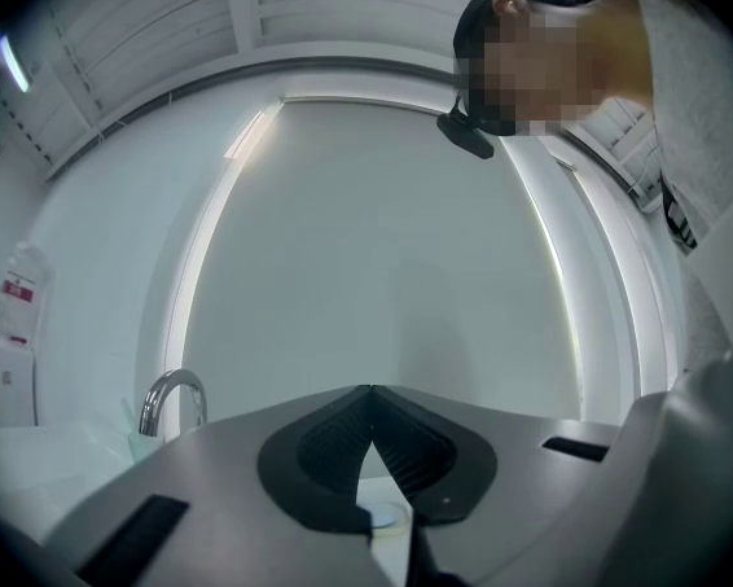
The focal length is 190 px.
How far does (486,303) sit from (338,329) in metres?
0.508

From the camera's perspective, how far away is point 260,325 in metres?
0.523

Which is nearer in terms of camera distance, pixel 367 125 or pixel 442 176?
pixel 442 176

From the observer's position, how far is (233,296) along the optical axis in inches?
21.22

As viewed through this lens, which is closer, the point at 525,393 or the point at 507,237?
the point at 525,393

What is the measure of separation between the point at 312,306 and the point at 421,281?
1.139 ft

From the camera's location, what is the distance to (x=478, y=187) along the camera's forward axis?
0.808 metres

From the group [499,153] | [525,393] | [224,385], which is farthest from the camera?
[499,153]

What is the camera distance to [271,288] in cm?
55.9

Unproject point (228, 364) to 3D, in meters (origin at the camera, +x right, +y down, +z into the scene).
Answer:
(-0.391, 0.202, 0.477)

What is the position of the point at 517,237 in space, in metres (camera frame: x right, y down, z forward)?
(0.695, -0.257, 0.738)

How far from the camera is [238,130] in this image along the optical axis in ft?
2.041

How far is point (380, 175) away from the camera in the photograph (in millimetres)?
749

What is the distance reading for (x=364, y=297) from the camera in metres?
0.580

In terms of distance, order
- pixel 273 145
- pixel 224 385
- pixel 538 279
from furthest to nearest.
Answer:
pixel 273 145 → pixel 538 279 → pixel 224 385

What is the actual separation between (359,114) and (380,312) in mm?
1176

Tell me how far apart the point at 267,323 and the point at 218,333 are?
6.35 inches

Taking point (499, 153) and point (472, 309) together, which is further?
point (499, 153)

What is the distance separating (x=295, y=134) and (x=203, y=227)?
0.673 meters

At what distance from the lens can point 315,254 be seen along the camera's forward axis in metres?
0.607

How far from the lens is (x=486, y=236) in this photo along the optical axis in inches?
28.04

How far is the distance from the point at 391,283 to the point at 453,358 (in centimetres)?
30.3

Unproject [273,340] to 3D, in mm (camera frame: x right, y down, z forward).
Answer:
(-259, 131, 514)
